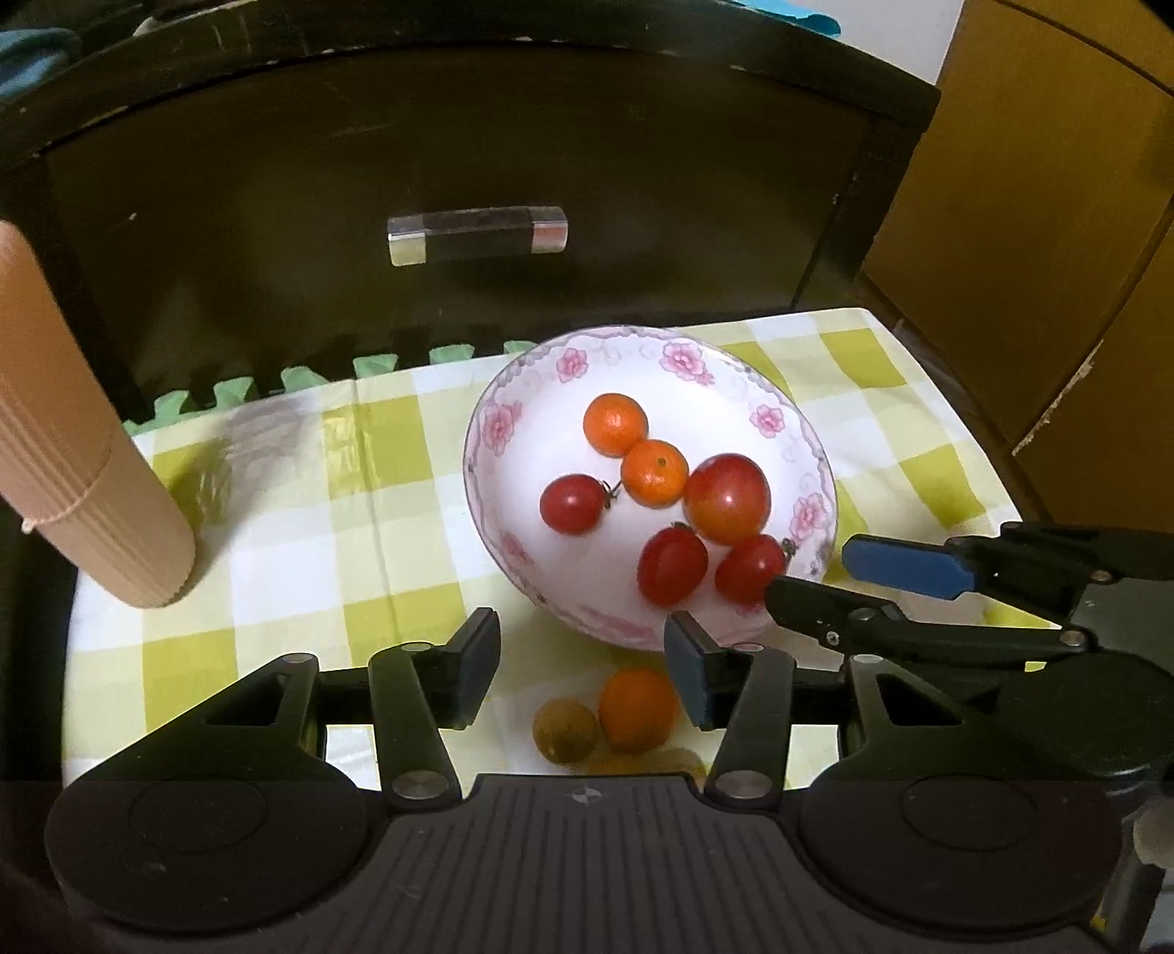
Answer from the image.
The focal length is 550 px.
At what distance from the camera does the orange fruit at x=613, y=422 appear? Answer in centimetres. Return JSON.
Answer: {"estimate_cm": 26.1}
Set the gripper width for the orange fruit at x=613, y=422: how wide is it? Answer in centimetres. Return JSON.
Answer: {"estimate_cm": 3.0}
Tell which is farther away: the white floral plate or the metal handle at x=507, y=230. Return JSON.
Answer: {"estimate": "white floral plate"}
